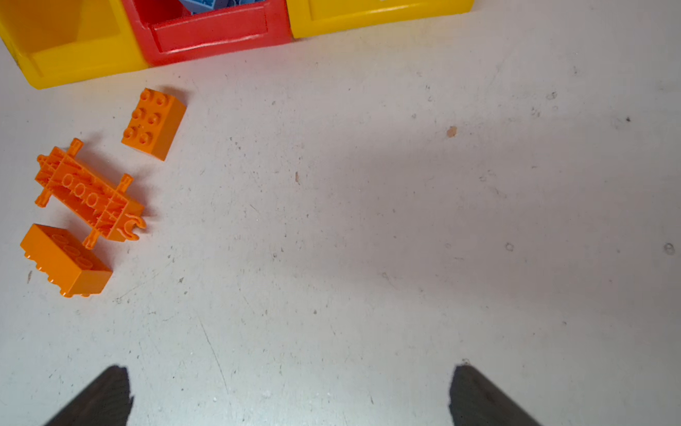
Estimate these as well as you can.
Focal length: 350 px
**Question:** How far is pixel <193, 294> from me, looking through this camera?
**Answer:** I'd estimate 24.5 centimeters.

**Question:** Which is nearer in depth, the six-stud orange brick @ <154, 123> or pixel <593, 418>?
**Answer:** Pixel <593, 418> is closer to the camera.

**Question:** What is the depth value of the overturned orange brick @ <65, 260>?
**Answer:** Looks like 22.6 centimeters.

